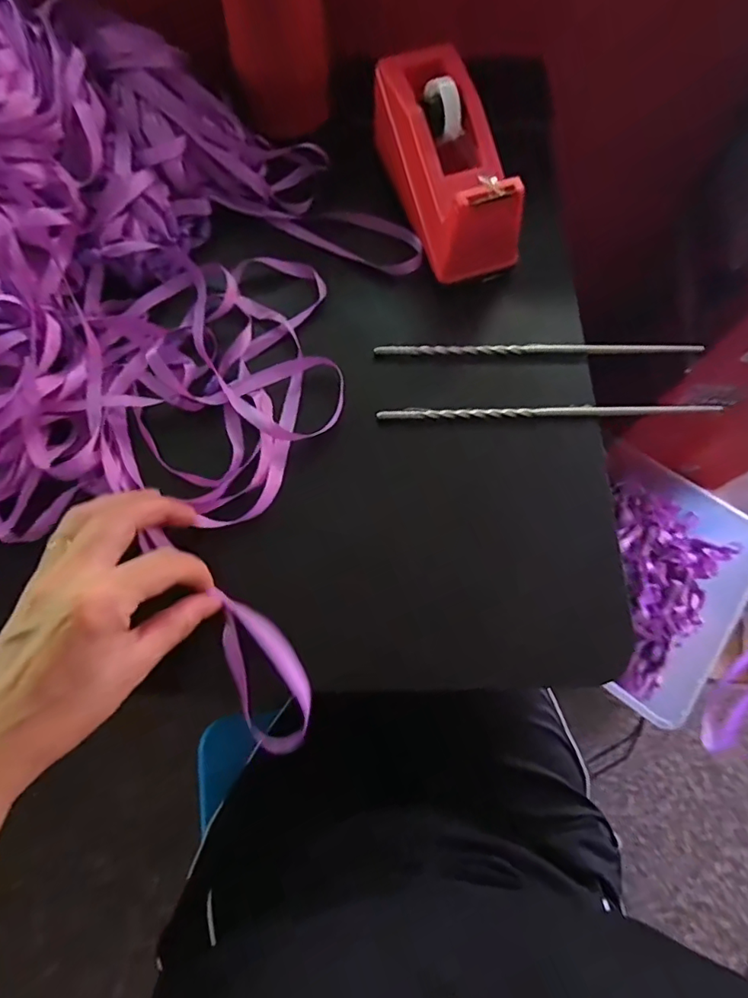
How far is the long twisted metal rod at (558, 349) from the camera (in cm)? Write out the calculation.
Endpoints: (373, 351), (705, 347)
Real span ≈ 22.3 cm
Span in pixels = √((705 - 373)² + (351 - 347)²) = 332 px
Focal length ≈ 540 px
Depth = focal length · real span / span in pixels = 540 · 22.3 / 332 = 36.3 cm
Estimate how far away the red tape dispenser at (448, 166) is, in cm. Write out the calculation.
Endpoints: (396, 55), (498, 272)
Real span ≈ 16.4 cm
Span in pixels = √((498 - 396)² + (272 - 55)²) = 240 px
Depth = focal length · real span / span in pixels = 540 · 16.4 / 240 = 36.9 cm
